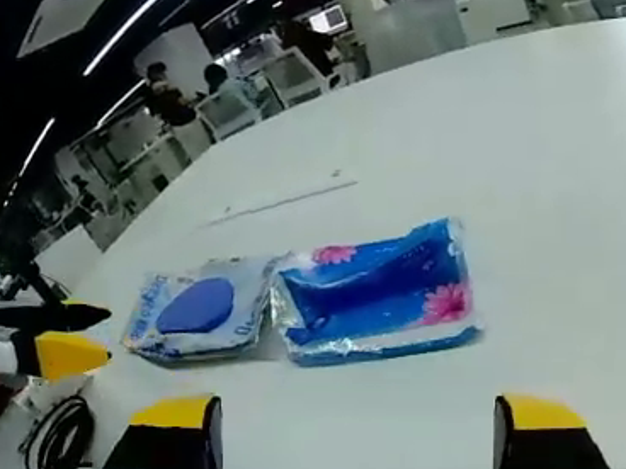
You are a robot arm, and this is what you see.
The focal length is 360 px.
**For the log: distance between the spot at [320, 77] and the spot at [213, 413]? In feet, please. Just the number.**
8.7

**What distance separates the spot at [213, 413] from the camera? In feet, please. Just the number.**
0.3

**From where this photo was taken, how far away is the spot at [368, 315]? In feet, please. Just the number.**
0.8

**Check whether the spot at [463, 89] lies at a greater depth than the spot at [320, 77]. Write 1 for yes and 0 for no.**
0

**Which is closer to where the photo was taken from, the spot at [279, 80] or the spot at [155, 28]?**
spot at [279, 80]

